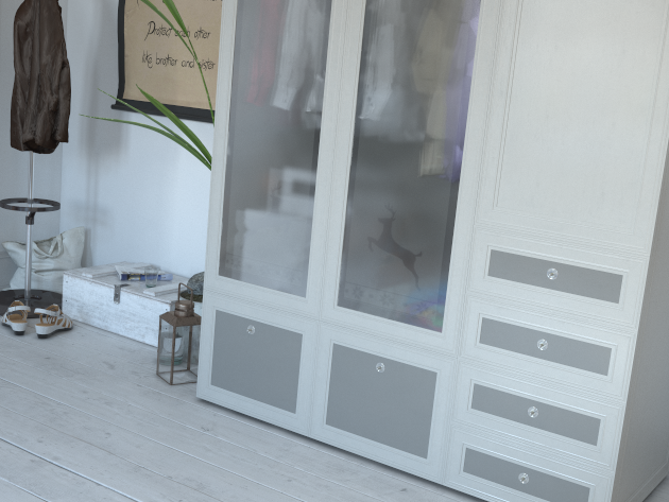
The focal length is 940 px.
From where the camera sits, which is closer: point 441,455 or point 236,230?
point 441,455

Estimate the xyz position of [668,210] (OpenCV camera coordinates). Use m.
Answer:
(0.84, -0.10, 2.39)

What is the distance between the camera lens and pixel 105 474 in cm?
259

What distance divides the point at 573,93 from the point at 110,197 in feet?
8.70

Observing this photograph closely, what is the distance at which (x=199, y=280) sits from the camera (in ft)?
12.0

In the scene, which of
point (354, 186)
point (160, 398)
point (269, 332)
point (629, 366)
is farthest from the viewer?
point (354, 186)

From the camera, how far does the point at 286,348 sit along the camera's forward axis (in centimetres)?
299

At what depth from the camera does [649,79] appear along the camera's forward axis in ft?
7.44

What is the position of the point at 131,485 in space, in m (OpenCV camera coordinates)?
(-0.55, 0.64, 2.54)

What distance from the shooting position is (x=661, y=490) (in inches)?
112

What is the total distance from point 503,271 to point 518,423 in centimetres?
42

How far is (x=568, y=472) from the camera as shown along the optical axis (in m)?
2.49

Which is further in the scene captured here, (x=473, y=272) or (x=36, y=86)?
(x=36, y=86)

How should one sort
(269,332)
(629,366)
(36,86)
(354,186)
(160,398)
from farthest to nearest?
(354,186) > (36,86) > (160,398) > (269,332) > (629,366)

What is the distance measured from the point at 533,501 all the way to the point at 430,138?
9.23ft

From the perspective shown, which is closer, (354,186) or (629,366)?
(629,366)

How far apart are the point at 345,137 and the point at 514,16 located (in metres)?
0.61

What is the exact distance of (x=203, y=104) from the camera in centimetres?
401

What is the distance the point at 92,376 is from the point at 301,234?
239 centimetres

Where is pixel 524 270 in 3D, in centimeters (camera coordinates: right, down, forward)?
(50, 5, 250)

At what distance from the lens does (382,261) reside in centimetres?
519

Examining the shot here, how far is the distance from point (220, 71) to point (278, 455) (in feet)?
4.01

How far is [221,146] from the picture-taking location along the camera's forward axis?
3.04m
